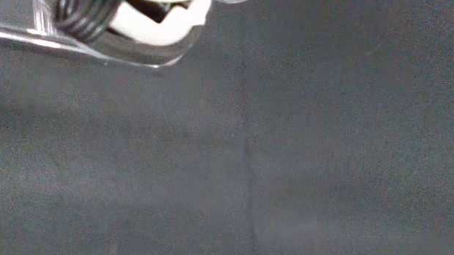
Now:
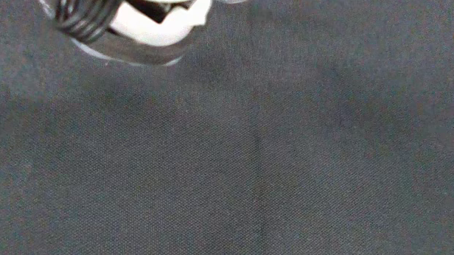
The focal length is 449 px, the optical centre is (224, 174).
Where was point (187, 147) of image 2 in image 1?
[209, 232]
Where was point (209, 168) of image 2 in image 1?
[223, 246]
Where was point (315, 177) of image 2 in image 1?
[289, 253]
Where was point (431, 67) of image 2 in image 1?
[364, 179]
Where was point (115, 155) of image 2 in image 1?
[165, 237]
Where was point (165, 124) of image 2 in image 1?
[195, 217]
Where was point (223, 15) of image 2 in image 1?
[231, 145]
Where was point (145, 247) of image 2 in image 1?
out of view
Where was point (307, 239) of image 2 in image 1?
out of view
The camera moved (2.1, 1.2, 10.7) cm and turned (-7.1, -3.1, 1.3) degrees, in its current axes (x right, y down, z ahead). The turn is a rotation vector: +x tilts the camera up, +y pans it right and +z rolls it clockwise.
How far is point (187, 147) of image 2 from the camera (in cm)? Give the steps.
In image 1: (209, 232)
Lens distortion: small
With the camera's turn undone = (209, 232) rotated by (7.1, 3.1, -1.3) degrees = (234, 176)
Parallax in x = 234 - 187 = 47 px
Pixels from centre = 234 - 224 = 10 px
Depth = (focal length * move right - pixels from centre * move ahead) / parallax = (449 * 2.1 - 10 * 10.7) / 47 = (942.9 - 107) / 47 = 835.9 / 47 = 17.8 cm
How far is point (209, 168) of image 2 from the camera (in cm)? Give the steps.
In image 1: (223, 246)
Lens distortion: small
With the camera's turn undone = (223, 246) rotated by (7.1, 3.1, -1.3) degrees = (248, 190)
Parallax in x = 248 - 209 = 39 px
Pixels from centre = 248 - 224 = 24 px
Depth = (focal length * move right - pixels from centre * move ahead) / parallax = (449 * 2.1 - 24 * 10.7) / 39 = (942.9 - 256.8) / 39 = 686.1 / 39 = 17.6 cm
